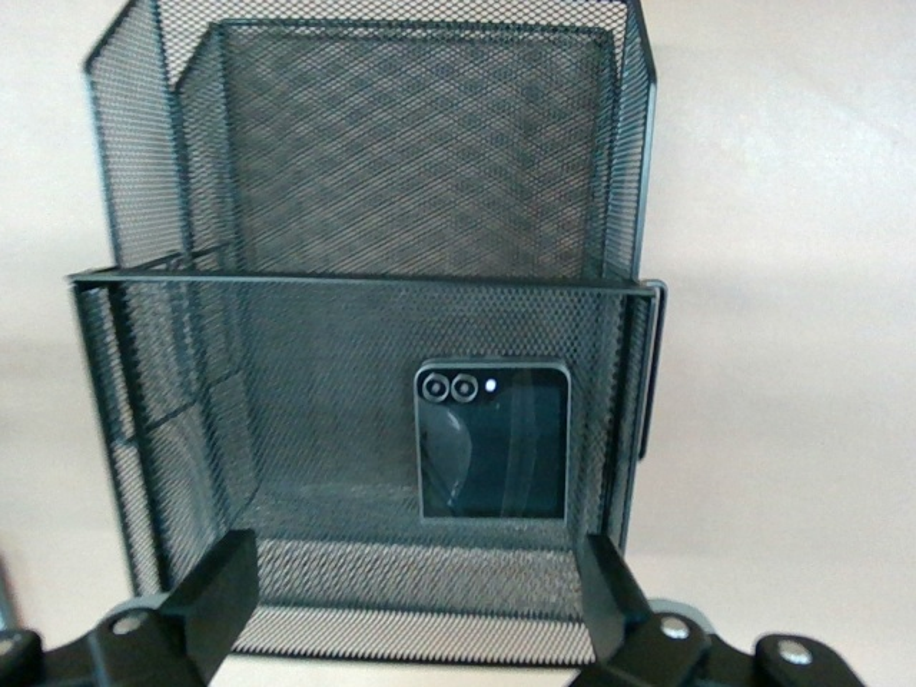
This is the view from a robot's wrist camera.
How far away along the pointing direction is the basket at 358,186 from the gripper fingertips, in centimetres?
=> Estimated 22.0 cm.
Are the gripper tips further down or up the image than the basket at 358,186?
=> The gripper tips are further down in the image.
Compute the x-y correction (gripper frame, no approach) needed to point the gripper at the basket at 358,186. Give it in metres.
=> Shift 0.055 m to the left and 0.140 m up.
